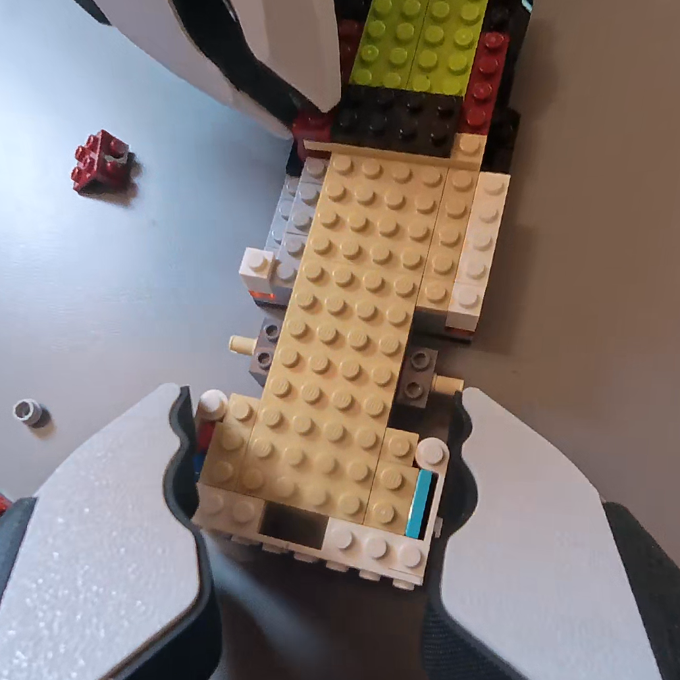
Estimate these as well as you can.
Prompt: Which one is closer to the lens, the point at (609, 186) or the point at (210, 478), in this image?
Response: The point at (210, 478).

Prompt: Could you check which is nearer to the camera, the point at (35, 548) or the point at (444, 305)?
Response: The point at (35, 548).

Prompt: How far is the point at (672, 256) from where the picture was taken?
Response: Approximately 156 mm.

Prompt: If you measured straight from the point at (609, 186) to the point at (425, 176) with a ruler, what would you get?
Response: Approximately 58 mm.

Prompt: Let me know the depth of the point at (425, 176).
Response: Approximately 150 mm.

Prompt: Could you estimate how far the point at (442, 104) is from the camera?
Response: Approximately 151 mm.

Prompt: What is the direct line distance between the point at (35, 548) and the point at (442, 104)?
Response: Approximately 139 mm.

